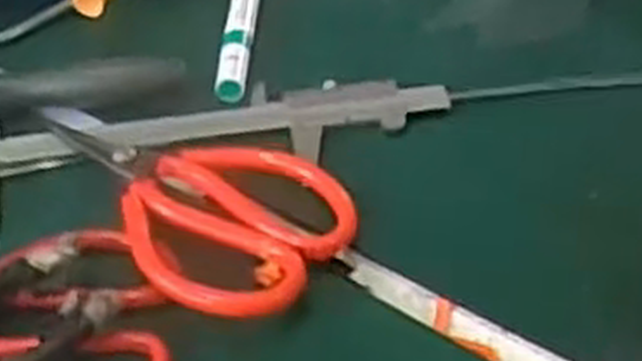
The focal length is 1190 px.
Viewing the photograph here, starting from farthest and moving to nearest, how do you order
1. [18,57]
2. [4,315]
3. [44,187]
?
[18,57]
[44,187]
[4,315]

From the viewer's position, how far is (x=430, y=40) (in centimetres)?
61.6

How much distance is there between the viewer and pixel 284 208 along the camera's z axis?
20.25 inches

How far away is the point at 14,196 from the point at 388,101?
181 millimetres

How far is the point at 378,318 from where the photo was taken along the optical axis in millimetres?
483

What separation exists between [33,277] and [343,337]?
12.8 centimetres

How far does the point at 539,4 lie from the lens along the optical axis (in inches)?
25.00

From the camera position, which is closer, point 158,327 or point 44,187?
point 158,327

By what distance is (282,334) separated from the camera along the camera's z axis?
19.06 inches

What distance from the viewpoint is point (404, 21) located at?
63.0 cm

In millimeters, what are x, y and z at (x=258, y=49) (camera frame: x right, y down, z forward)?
(-32, -68, 614)

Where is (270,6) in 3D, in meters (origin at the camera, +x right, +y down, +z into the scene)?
(-0.027, -0.095, 0.645)

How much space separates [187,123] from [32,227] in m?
0.09

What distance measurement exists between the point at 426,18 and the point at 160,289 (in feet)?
0.77

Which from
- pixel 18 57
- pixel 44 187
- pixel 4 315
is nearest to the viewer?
pixel 4 315

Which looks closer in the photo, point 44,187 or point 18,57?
point 44,187

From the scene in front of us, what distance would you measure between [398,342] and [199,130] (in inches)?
5.89

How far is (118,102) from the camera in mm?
590

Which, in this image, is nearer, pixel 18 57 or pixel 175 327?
pixel 175 327

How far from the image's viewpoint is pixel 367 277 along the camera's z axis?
494 mm

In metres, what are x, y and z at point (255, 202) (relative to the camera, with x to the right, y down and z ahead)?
(-0.029, 0.010, 0.515)

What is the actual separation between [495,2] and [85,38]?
0.22 m

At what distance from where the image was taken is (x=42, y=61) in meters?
0.61
